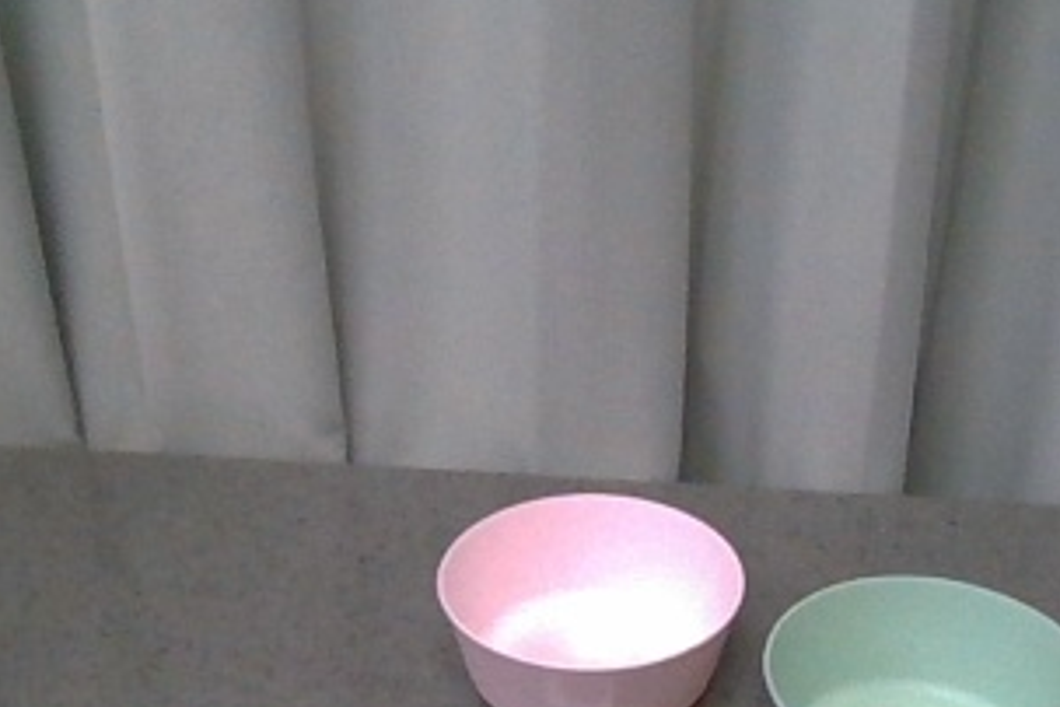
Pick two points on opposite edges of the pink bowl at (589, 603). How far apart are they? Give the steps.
True size ~ 11.2 cm
Edges: (449, 617), (732, 617)
Size in the image = 732 - 449 = 283 px
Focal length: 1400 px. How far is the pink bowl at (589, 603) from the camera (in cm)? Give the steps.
Distance from the camera = focal length * true size / size in the image = 1400 * 11.2 / 283 = 55.4 cm
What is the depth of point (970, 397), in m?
0.697
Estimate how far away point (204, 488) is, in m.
0.696
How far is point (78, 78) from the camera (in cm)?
63.7
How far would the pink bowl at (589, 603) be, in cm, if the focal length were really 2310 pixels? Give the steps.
Distance from the camera = focal length * true size / size in the image = 2310 * 11.2 / 283 = 91.4 cm
